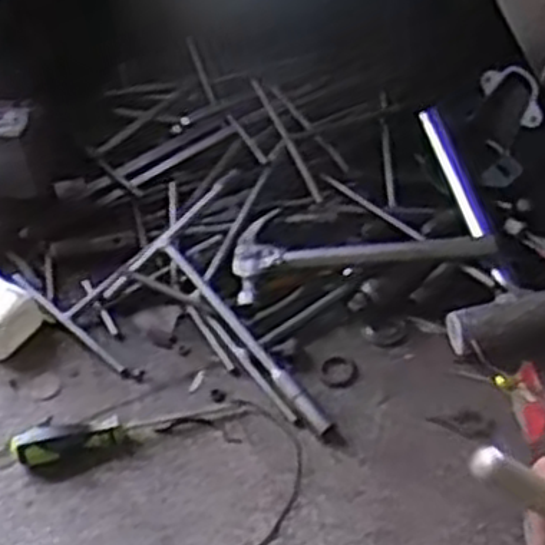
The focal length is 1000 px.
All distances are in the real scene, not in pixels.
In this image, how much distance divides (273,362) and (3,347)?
1.014 feet

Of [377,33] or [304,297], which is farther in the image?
[377,33]

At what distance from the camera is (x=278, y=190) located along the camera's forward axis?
1.210 m

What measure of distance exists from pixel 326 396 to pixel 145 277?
0.254 m

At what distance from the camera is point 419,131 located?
1261 mm

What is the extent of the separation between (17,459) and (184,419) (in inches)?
6.69

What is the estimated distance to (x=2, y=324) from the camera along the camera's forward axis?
3.656ft

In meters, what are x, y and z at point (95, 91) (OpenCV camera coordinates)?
(-0.236, -0.241, 1.323)

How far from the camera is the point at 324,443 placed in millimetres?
1013

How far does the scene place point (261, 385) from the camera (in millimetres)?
1056

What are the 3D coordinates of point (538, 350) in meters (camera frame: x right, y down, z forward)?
(0.279, 0.082, 1.047)

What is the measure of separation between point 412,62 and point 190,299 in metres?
0.450

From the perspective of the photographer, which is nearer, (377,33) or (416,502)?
(416,502)

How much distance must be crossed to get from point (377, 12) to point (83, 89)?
0.402 metres

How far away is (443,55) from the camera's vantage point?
1.299 metres

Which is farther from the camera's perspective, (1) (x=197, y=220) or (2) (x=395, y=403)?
(1) (x=197, y=220)

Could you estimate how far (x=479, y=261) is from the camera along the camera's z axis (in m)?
1.103

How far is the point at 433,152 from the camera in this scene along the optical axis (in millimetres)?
1217

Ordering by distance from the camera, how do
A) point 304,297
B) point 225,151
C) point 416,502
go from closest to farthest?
point 416,502 < point 304,297 < point 225,151

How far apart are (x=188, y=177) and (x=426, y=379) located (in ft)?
1.382

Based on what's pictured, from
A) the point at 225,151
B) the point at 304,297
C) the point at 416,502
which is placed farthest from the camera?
the point at 225,151

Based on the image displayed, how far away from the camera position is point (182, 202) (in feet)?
3.998

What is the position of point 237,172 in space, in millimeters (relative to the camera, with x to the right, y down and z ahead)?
(-43, -123, 1226)
